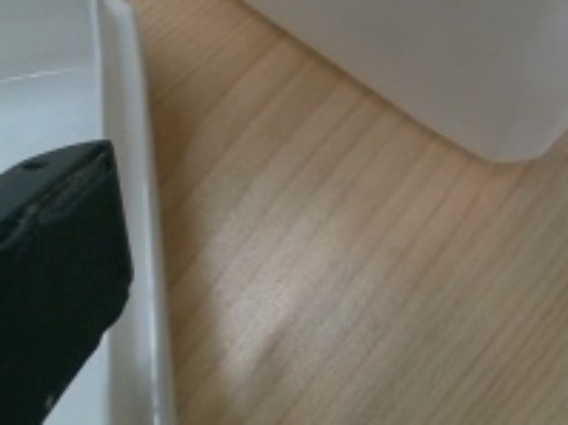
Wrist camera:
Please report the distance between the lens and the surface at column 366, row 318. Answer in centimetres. Roughly 14.2 cm
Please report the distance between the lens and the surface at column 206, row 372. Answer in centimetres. Roughly 14.5 cm
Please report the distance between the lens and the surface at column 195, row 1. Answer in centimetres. Roughly 18.3 cm
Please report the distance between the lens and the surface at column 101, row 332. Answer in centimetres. Roughly 8.8 cm
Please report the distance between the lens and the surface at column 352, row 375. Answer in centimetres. Roughly 13.8 cm
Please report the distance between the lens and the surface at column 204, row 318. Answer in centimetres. Roughly 14.9 cm
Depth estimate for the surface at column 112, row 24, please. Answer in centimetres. Roughly 14.7 cm
